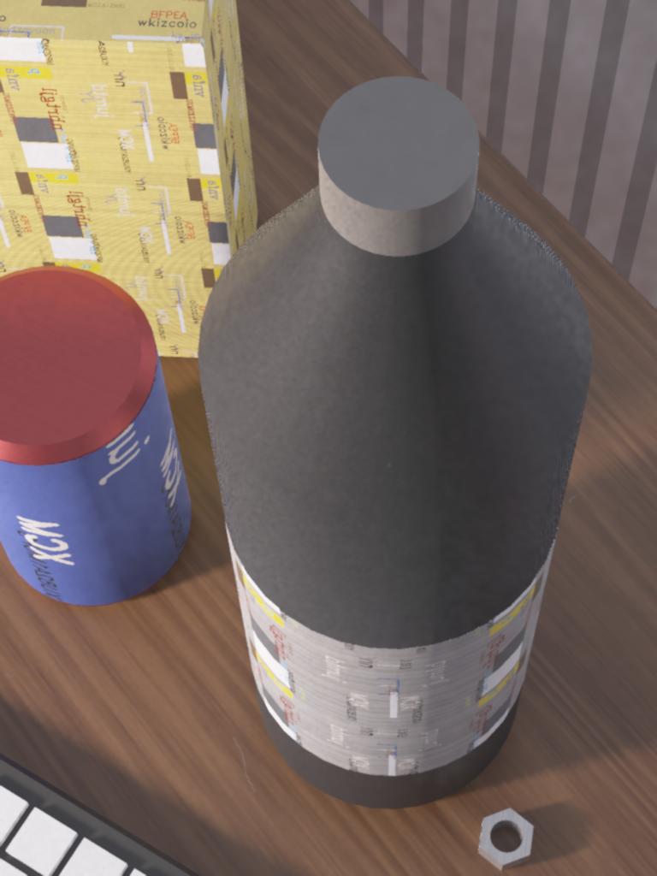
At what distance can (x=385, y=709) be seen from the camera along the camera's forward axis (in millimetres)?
513

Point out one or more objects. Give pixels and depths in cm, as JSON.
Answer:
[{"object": "can", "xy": [85, 440], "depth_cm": 53.4}, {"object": "bottle", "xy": [393, 449], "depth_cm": 38.6}]

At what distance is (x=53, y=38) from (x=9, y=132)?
4.9cm

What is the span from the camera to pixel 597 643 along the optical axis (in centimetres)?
63.1

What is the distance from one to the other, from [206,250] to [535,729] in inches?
7.53

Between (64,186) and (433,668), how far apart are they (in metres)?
0.202

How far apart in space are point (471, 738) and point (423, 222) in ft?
0.832

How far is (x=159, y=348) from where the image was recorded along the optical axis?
67.7cm

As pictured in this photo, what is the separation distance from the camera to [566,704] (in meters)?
0.622

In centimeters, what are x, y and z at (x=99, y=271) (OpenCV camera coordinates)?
(-7.7, -5.6, 63.0)

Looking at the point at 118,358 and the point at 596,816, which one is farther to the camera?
the point at 596,816

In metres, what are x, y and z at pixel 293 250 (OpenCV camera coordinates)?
(-0.007, -0.038, 0.378)

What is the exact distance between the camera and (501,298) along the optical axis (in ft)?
1.241

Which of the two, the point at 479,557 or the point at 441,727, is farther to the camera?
the point at 441,727

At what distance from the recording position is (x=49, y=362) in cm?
54.4

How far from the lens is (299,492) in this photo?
0.399 m

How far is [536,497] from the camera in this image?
0.417m

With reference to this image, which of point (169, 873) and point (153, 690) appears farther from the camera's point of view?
point (153, 690)
